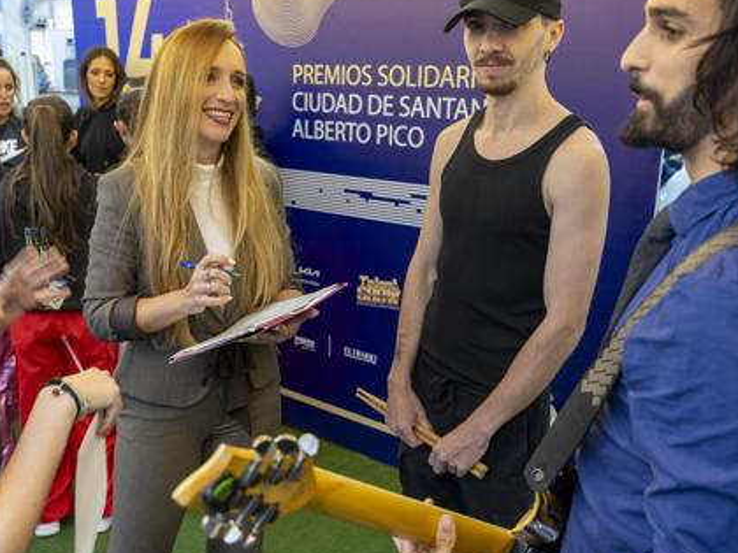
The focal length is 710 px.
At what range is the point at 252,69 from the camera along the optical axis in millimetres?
3513

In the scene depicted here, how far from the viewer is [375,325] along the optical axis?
132 inches

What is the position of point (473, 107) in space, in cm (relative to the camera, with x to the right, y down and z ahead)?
(40, -66, 280)

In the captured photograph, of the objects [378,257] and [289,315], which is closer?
[289,315]

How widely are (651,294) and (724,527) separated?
296 mm

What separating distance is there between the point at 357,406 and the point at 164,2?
8.13 feet

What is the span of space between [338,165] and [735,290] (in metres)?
2.63

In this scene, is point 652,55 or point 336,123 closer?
point 652,55

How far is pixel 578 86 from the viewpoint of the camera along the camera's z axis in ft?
8.49

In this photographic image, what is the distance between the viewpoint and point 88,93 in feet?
13.2

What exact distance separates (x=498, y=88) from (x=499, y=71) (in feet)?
0.14

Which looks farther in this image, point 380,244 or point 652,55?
point 380,244

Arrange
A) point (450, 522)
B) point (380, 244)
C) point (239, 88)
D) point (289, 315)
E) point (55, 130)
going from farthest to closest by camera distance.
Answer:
point (380, 244), point (55, 130), point (239, 88), point (289, 315), point (450, 522)

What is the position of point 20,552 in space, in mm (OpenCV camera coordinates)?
(-505, 399, 992)

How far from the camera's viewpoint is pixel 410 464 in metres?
2.03

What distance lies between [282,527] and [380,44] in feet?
6.88

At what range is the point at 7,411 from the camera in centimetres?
314

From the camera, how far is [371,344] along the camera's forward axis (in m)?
3.37

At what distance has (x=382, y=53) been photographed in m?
3.07

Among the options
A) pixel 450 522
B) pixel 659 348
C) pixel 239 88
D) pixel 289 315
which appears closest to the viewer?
pixel 659 348

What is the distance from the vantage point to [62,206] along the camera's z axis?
2606 millimetres

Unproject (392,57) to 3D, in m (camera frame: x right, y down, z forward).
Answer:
(0.10, -0.94, 3.03)

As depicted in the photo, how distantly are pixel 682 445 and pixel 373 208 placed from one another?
249cm
